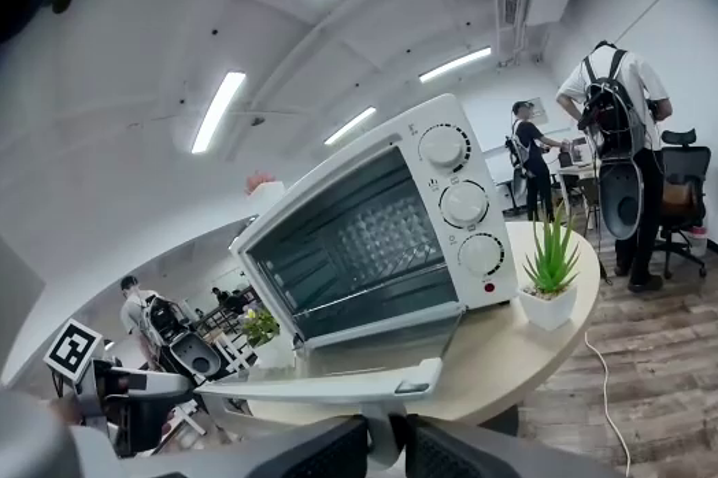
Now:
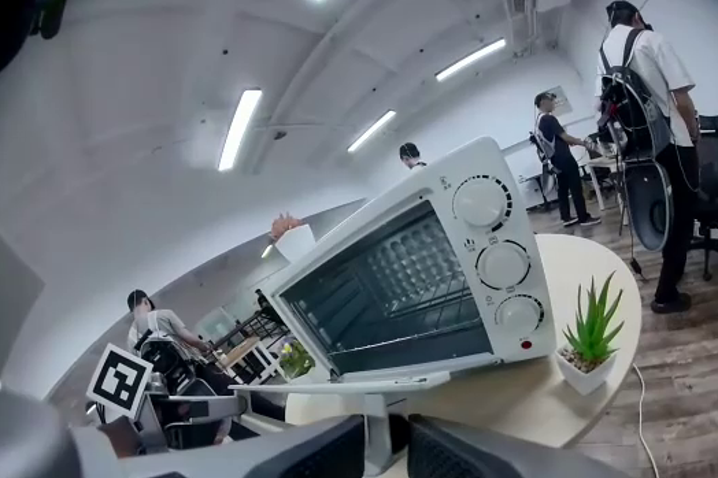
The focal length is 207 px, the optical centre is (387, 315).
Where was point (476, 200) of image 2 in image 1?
[439, 144]
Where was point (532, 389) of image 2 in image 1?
[498, 332]
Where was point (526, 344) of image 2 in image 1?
[489, 287]
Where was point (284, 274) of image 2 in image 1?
[251, 229]
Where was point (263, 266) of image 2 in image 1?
[230, 260]
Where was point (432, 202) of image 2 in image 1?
[400, 148]
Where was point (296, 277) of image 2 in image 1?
[263, 230]
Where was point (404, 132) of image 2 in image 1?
hidden
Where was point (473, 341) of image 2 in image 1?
[440, 296]
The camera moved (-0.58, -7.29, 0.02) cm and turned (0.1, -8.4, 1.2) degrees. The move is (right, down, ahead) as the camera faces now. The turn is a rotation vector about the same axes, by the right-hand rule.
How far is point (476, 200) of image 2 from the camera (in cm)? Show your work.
Same point in image 1: (439, 144)
Lens distortion: too large to triangulate
Depth ≈ 16.2 cm
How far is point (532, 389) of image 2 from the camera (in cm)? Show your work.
Same point in image 1: (498, 332)
Lens distortion: too large to triangulate
Depth ≈ 21.7 cm
